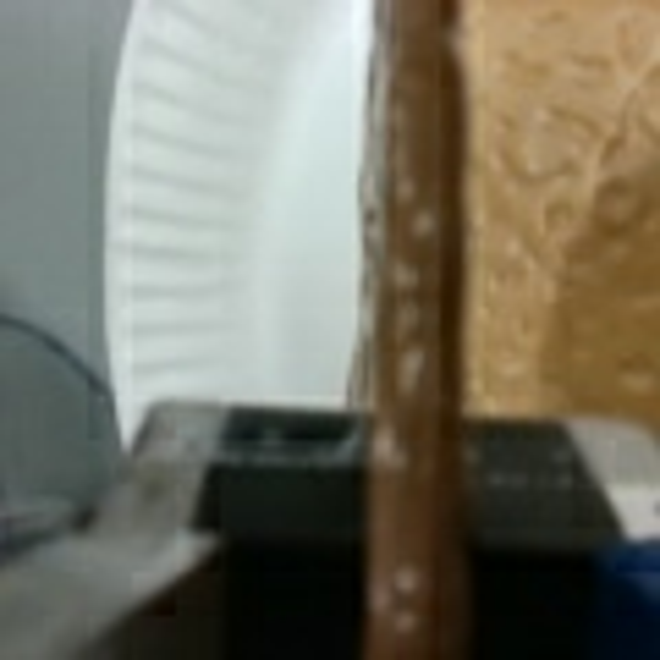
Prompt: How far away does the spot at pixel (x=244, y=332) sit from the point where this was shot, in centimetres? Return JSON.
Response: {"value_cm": 18.6}

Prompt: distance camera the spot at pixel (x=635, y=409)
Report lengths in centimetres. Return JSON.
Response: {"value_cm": 11.0}

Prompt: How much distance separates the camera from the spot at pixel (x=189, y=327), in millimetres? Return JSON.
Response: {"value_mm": 188}

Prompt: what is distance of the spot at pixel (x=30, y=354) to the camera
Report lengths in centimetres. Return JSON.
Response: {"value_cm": 26.2}

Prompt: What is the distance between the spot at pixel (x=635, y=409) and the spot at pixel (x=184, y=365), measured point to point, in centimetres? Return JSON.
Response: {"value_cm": 11.0}

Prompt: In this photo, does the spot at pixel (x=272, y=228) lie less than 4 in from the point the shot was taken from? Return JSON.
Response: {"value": false}

